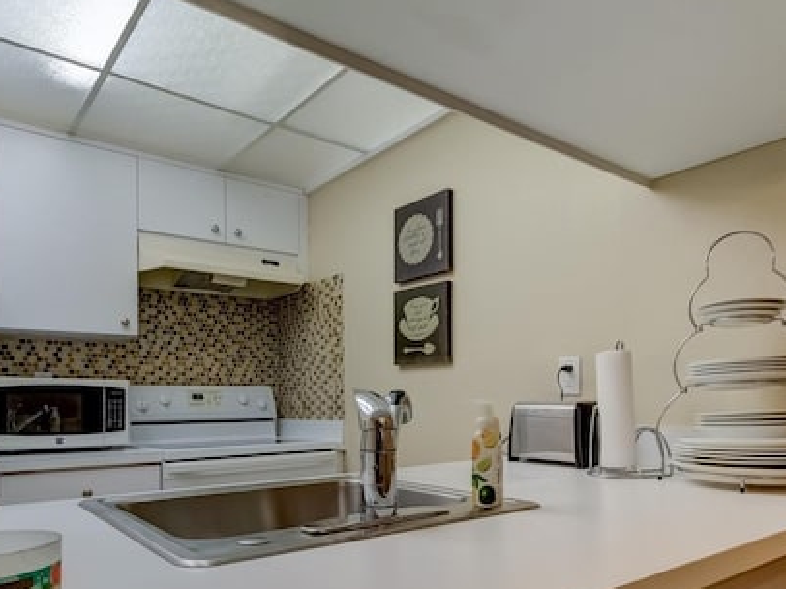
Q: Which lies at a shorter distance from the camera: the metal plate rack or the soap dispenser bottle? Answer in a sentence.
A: Between the metal plate rack and the soap dispenser bottle, the one more in the foreground is the soap dispenser bottle.
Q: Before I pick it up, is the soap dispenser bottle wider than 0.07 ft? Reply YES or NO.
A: YES
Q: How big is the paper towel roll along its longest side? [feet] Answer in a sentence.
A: From one end to the other, the paper towel roll is roughly 1 ft.
